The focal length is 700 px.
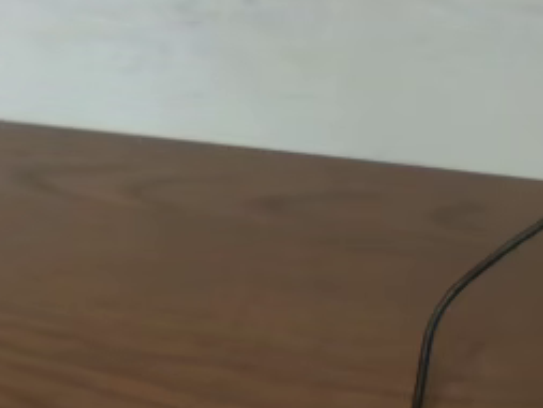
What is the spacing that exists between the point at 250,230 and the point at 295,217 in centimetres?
3.8

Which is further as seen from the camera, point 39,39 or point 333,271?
point 39,39

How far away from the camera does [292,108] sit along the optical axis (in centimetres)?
60.8

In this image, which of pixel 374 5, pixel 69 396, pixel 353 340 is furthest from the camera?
pixel 374 5

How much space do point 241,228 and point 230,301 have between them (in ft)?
0.300

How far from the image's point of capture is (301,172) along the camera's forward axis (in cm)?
59.0

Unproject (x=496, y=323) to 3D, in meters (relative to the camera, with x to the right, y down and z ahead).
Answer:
(0.134, 0.071, 0.399)

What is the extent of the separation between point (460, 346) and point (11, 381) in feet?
0.787

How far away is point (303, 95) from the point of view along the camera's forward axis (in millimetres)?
602

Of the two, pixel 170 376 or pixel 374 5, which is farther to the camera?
pixel 374 5

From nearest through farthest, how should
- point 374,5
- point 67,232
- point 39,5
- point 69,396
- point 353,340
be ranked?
point 69,396 → point 353,340 → point 67,232 → point 374,5 → point 39,5

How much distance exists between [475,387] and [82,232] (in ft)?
0.950

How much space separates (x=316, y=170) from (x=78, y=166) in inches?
7.78

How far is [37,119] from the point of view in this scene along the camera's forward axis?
0.667 meters

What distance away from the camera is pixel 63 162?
0.609 meters

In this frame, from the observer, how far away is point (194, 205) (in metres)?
0.540

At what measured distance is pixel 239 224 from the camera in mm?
511

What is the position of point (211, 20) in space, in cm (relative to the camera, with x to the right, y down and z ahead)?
(-4.7, -14.8, 59.0)

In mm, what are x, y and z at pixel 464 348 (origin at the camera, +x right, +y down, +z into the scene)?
(109, 81, 378)

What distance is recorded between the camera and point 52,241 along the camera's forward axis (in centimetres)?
49.0

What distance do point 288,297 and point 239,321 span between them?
0.038 meters

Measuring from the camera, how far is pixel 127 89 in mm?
634

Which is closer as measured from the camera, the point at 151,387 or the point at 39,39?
the point at 151,387
